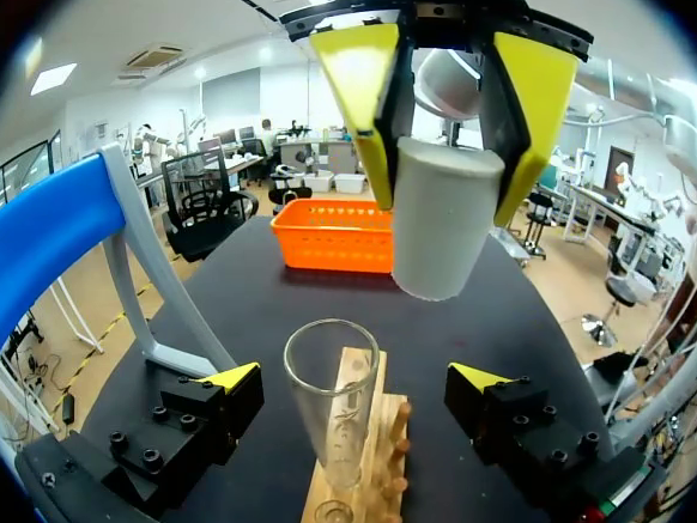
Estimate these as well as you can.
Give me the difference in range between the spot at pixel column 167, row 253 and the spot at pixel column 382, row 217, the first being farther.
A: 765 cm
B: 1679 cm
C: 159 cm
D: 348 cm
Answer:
C
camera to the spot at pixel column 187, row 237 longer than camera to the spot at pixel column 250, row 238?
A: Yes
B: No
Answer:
A
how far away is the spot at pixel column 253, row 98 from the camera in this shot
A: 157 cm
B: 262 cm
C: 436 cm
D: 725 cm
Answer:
C
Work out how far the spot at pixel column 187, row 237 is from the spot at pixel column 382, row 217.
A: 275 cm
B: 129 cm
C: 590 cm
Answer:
B
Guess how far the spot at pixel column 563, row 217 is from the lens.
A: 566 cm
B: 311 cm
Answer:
B
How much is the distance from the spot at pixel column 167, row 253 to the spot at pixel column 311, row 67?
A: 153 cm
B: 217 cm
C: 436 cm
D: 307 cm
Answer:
C
